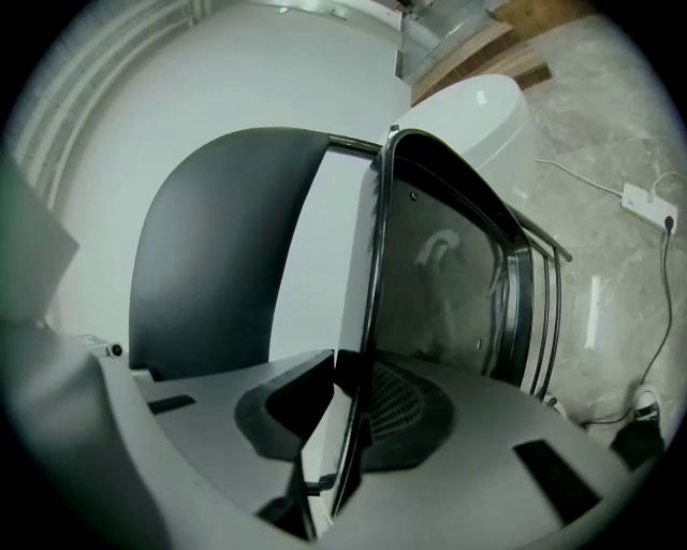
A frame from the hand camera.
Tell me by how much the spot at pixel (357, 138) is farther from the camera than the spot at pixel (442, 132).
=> 47.3cm
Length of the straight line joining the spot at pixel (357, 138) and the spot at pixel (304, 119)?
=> 33.0cm
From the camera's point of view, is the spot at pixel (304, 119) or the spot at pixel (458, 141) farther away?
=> The spot at pixel (304, 119)
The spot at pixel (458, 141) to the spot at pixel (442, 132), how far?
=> 8.0cm
